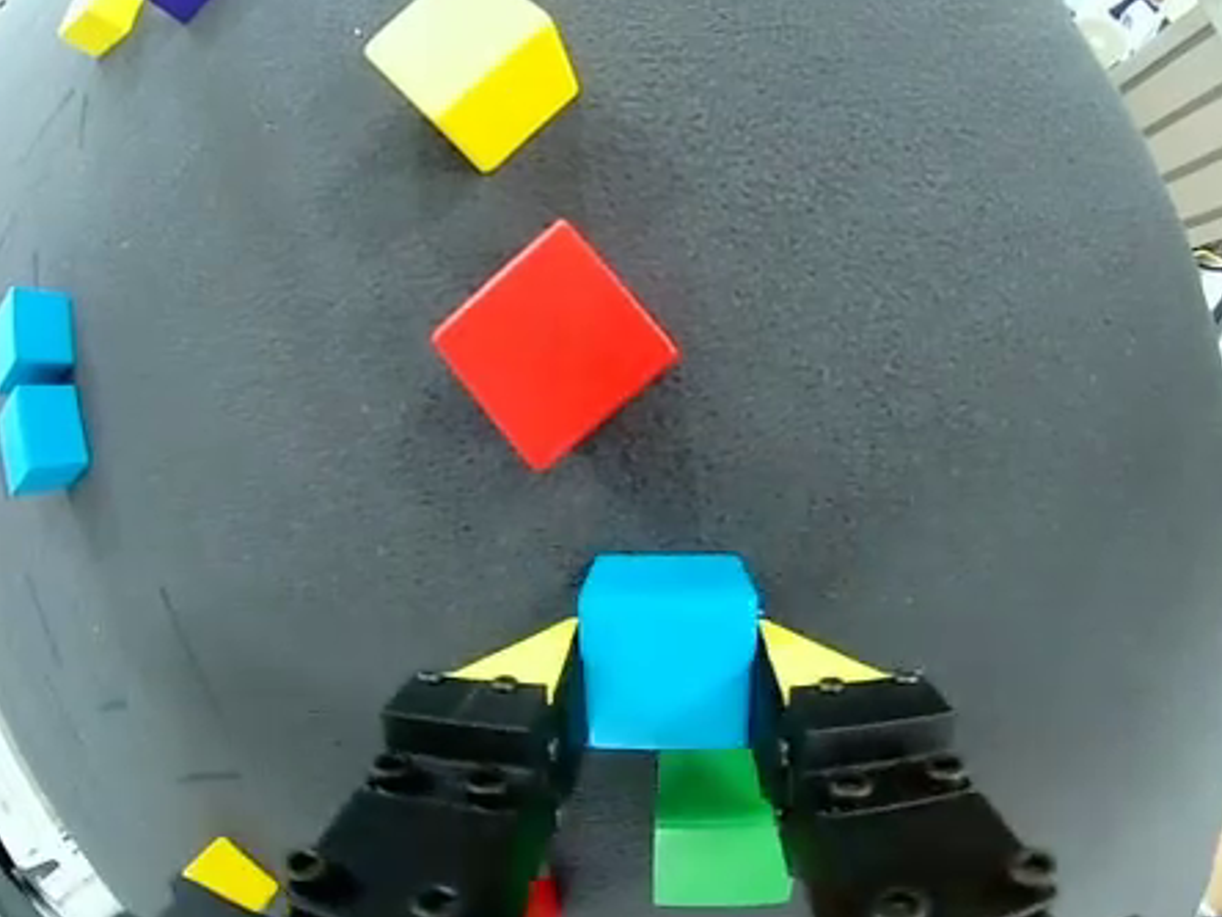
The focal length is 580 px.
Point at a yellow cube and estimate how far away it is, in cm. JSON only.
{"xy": [472, 61], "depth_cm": 8.8}
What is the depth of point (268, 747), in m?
0.125
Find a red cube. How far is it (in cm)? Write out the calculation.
Location: (554, 342)
Edge pixels: (480, 405), (626, 284)
Size in the image = sqrt((626 - 480)^2 + (405 - 284)^2) = 190 px
Actual size: about 3.0 cm
Depth = focal length * actual size / size in the image = 580 * 3.0 / 190 = 9.2 cm
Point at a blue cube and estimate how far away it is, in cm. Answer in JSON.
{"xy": [667, 645], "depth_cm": 9.5}
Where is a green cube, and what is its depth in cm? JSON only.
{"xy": [722, 827], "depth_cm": 9.0}
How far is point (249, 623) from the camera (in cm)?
12.4
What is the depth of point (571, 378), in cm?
9.0
